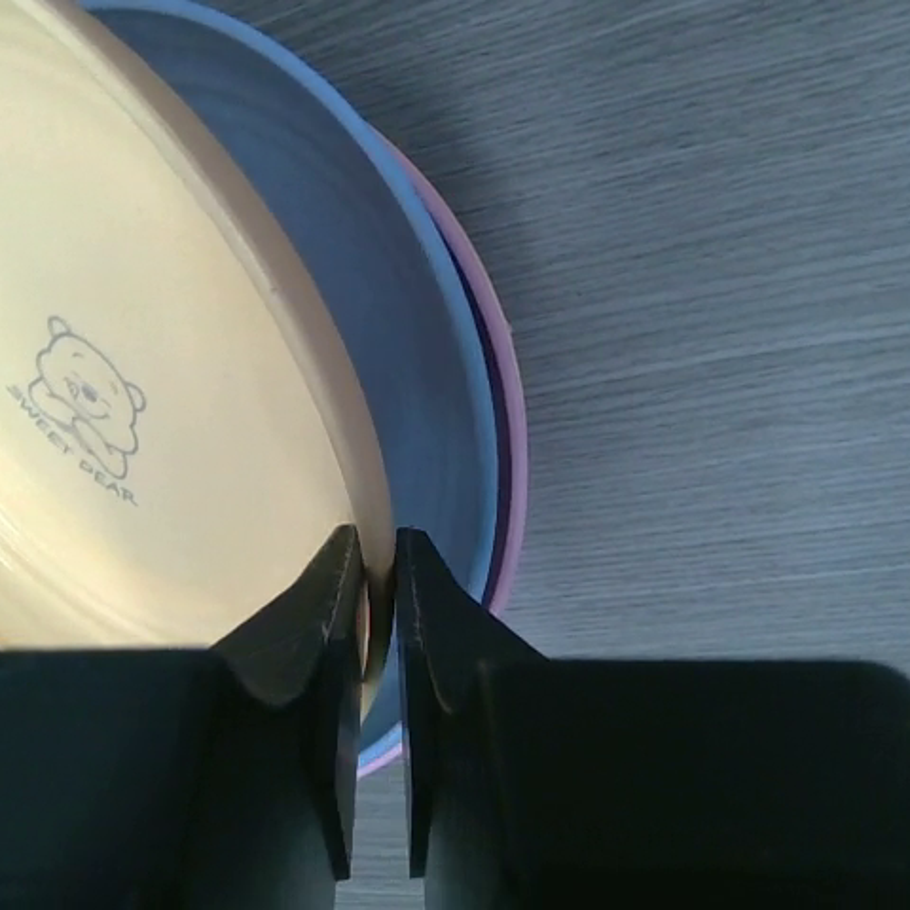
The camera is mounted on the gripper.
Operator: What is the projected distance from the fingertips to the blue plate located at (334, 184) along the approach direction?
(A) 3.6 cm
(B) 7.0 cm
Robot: B
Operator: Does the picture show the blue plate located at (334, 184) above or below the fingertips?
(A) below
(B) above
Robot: B
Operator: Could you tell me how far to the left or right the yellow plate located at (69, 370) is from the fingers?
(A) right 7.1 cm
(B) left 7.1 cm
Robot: B
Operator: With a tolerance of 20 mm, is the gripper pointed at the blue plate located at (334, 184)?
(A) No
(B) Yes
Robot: A
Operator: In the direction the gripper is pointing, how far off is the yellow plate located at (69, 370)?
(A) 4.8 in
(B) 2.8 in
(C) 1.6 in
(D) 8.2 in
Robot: C
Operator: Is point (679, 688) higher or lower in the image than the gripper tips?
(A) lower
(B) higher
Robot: A
